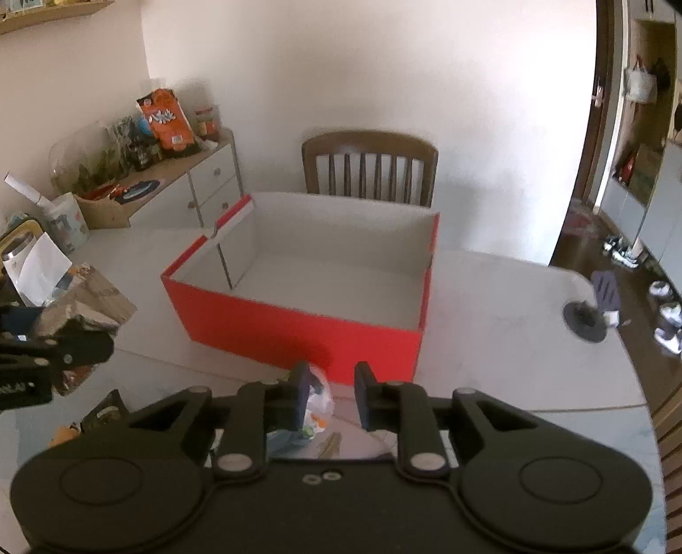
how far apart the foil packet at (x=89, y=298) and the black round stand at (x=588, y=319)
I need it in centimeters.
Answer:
54.9 cm
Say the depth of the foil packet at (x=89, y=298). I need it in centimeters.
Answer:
13.9 cm
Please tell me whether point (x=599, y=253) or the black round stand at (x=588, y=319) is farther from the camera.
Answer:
point (x=599, y=253)
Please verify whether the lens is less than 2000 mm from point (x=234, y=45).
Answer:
yes
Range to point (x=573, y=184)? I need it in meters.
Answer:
0.894 m
